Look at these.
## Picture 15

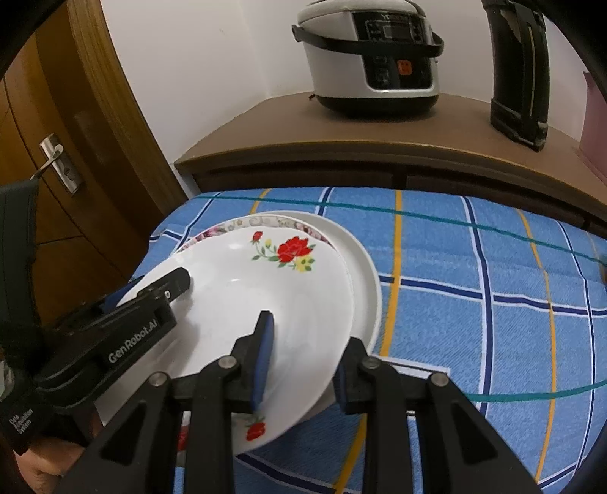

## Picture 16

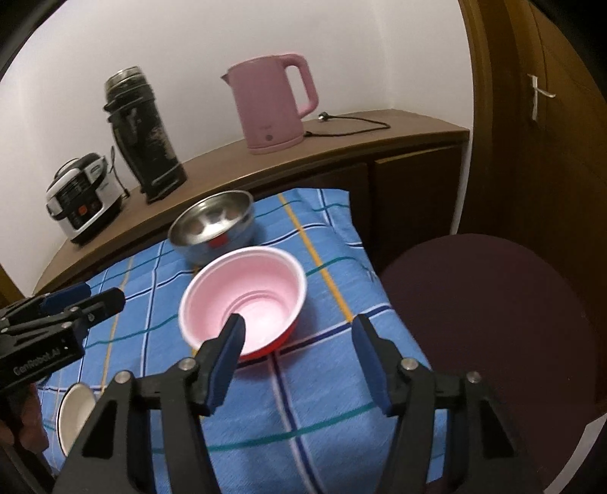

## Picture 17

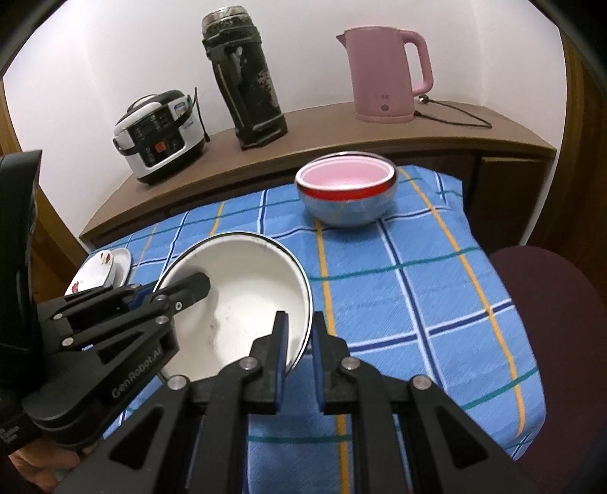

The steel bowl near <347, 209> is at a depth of 23.6cm.
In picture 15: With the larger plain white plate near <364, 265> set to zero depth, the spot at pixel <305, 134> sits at 10.6cm.
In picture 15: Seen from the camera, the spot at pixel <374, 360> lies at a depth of 7.6cm.
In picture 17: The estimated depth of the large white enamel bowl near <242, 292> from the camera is 16.0cm.
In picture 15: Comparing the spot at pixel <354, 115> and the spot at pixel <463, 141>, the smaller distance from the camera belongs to the spot at pixel <463, 141>.
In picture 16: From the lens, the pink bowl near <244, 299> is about 24.7cm away.
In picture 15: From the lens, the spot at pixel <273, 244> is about 16.3cm away.
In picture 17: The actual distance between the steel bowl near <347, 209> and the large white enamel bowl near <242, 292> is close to 14.1cm.
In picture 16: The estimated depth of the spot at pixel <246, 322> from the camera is 23.1cm.
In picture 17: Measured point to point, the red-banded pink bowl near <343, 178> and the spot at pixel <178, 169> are 41.8cm apart.
